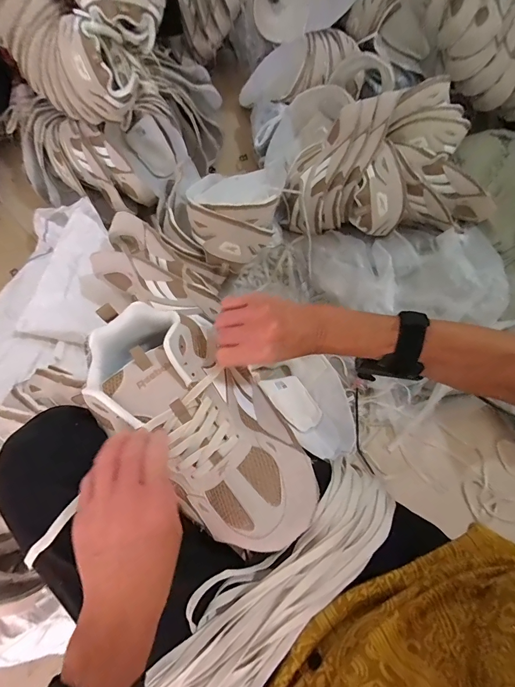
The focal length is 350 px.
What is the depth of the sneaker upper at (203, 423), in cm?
33.1
